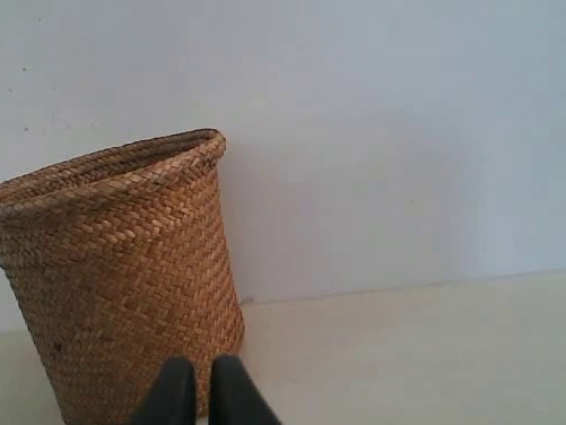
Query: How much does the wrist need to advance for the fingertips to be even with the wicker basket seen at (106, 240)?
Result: 0.316 metres.
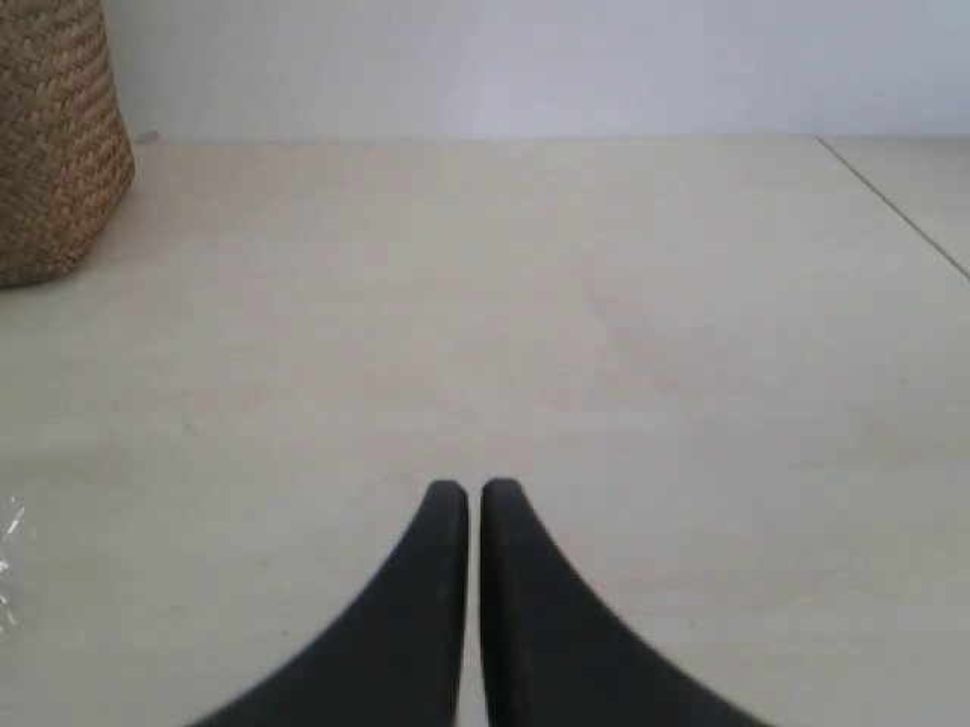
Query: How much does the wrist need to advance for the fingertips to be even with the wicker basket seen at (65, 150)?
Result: 0.356 metres.
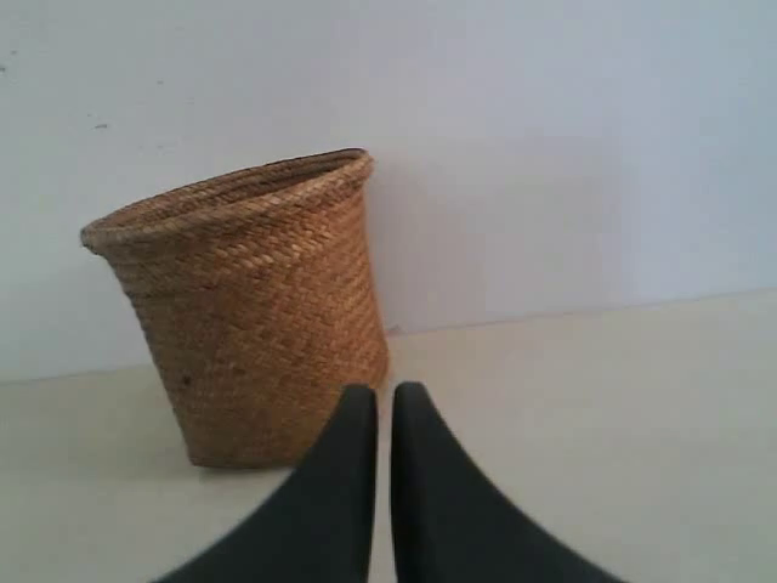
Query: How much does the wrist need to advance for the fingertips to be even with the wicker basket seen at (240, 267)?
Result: 0.318 metres.
